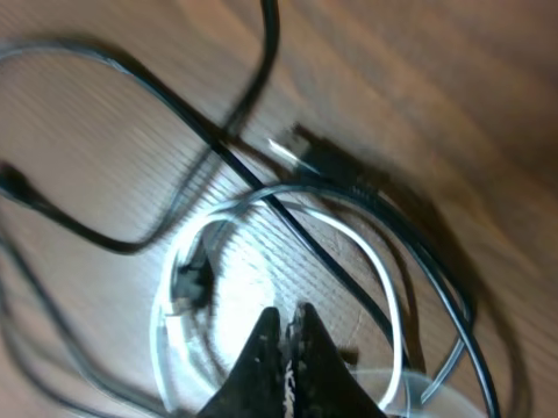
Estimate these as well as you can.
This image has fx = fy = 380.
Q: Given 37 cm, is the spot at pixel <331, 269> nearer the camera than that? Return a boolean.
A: True
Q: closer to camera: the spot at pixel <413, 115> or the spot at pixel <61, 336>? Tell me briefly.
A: the spot at pixel <413, 115>
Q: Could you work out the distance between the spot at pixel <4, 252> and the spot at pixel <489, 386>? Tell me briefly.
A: It's about 26.5 cm.
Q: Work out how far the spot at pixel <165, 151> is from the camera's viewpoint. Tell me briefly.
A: 17.8 cm or so.
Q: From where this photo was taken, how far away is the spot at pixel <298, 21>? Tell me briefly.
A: That's 14.8 cm.
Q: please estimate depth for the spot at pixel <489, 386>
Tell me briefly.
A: Roughly 14.9 cm.
